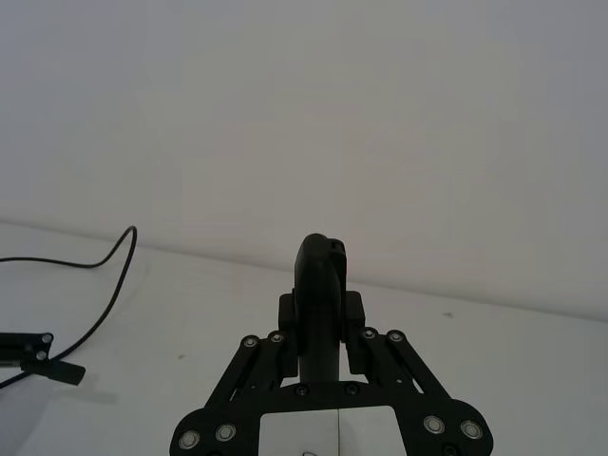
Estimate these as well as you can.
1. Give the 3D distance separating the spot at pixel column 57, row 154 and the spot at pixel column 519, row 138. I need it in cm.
58.4
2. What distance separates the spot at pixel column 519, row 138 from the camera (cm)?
39.1
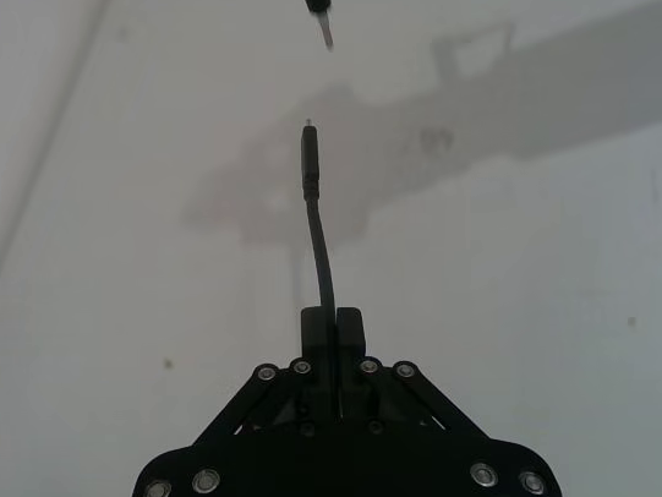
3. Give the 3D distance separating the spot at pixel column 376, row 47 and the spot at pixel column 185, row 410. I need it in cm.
24.0
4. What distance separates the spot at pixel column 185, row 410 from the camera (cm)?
24.3
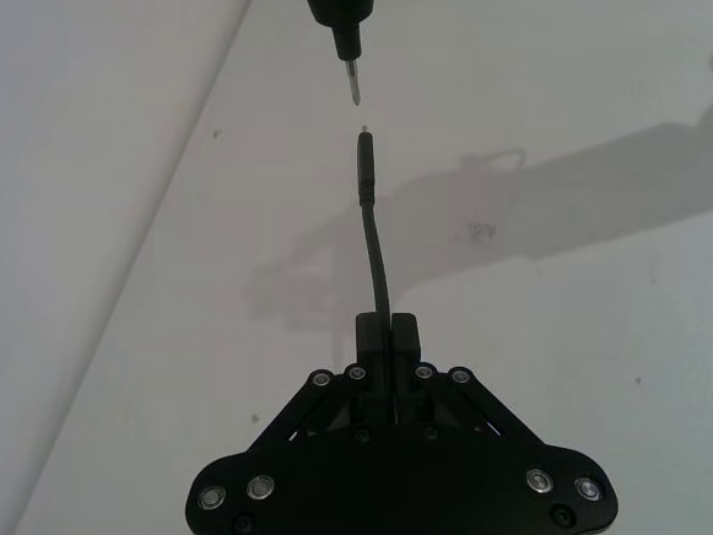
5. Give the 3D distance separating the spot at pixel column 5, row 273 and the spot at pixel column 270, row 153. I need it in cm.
22.8
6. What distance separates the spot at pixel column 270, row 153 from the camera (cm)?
43.0
